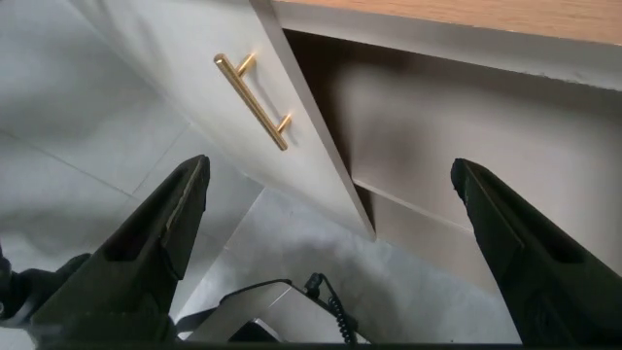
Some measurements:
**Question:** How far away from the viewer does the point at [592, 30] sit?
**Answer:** The camera is separated from the point at [592, 30] by 5.3 inches.

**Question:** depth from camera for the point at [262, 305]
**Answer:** The distance between the camera and the point at [262, 305] comes out to 32.2 inches.

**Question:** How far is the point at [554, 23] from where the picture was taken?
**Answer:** Measured from the camera, the point at [554, 23] is 5.5 inches away.

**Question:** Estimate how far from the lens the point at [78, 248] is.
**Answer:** Looking through the camera, the point at [78, 248] is about 29.6 inches away.

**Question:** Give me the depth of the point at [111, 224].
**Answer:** The distance from the camera to the point at [111, 224] is 30.7 inches.

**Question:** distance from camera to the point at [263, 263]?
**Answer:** Measured from the camera, the point at [263, 263] is 44.1 inches away.

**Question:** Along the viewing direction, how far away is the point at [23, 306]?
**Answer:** The point at [23, 306] appears at a camera distance of 17.1 inches.

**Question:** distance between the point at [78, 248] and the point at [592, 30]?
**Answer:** As the crow flies, the point at [78, 248] to the point at [592, 30] is 37.1 inches.

